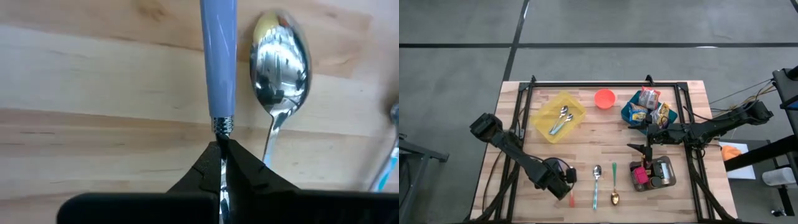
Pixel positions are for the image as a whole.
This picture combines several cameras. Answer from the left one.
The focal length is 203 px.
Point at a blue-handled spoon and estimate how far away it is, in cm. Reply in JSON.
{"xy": [218, 56], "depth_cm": 8.4}
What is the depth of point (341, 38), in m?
0.131
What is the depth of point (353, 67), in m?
0.139
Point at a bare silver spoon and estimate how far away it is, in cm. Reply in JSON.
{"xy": [279, 62], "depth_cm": 11.4}
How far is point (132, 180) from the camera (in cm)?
13.8
